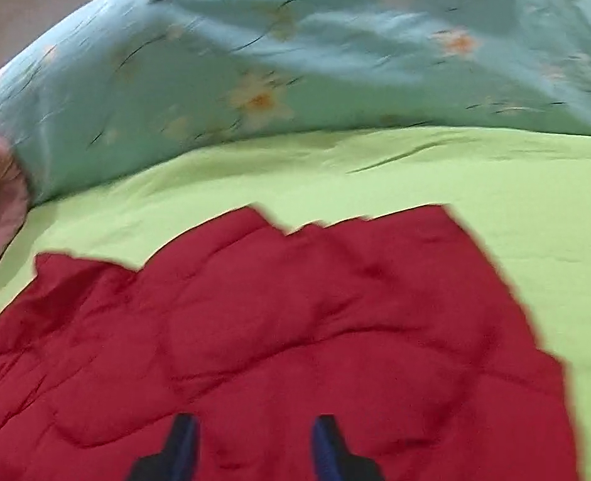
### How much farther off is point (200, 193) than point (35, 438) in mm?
410 mm

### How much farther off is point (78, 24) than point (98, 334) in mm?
282 mm

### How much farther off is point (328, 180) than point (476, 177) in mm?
83 mm

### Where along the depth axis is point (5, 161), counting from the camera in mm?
635 mm

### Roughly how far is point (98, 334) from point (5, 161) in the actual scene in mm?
642 mm

